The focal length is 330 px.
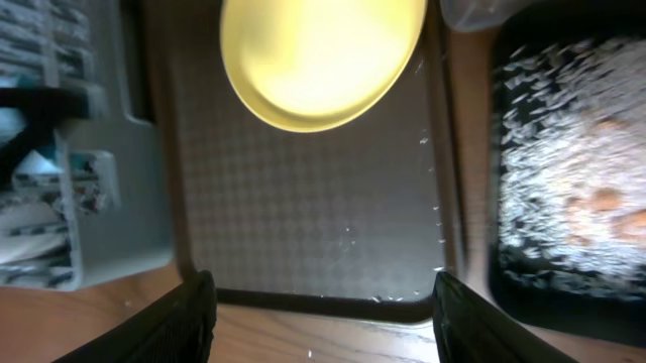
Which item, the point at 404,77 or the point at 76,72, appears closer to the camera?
the point at 404,77

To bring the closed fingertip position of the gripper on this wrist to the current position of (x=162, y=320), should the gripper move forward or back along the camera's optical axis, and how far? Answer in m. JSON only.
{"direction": "back", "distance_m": 0.019}

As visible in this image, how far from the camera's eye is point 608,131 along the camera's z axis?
19.7cm

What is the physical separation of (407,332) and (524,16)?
248 mm

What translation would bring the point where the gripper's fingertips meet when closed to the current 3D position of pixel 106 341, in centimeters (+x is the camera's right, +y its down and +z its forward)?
(-4.1, -0.4, -3.3)

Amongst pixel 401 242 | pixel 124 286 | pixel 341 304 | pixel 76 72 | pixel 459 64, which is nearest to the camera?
pixel 459 64

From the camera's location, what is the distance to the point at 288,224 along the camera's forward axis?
0.311 meters

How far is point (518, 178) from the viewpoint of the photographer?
22.4cm

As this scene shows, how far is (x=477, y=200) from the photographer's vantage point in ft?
0.771

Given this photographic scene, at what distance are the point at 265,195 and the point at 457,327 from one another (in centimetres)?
25.4

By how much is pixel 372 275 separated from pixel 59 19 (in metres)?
0.382

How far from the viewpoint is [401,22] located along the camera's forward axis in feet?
0.815

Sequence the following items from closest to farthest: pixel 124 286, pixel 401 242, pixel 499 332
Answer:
pixel 499 332, pixel 401 242, pixel 124 286

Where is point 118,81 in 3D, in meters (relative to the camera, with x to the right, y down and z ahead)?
(-0.220, -0.108, 0.355)

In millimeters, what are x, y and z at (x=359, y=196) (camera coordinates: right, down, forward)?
(33, 14, 277)

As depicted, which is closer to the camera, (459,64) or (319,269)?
(459,64)

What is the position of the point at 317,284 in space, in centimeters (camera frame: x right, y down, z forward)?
(-0.2, 9.6, 30.1)

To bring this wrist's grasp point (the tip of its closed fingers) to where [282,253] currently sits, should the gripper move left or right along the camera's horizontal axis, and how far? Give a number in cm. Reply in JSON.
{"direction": "left", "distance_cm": 3.6}

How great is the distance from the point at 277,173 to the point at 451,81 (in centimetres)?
17.0

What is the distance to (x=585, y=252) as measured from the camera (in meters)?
0.208

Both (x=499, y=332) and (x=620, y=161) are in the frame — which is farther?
(x=620, y=161)

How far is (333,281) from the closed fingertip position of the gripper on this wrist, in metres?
0.206

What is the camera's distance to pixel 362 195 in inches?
10.83

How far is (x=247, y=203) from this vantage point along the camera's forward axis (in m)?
0.331

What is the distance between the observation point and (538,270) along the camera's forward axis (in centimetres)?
22.2

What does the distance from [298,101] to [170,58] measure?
178 millimetres

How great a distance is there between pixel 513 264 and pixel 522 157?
0.075m
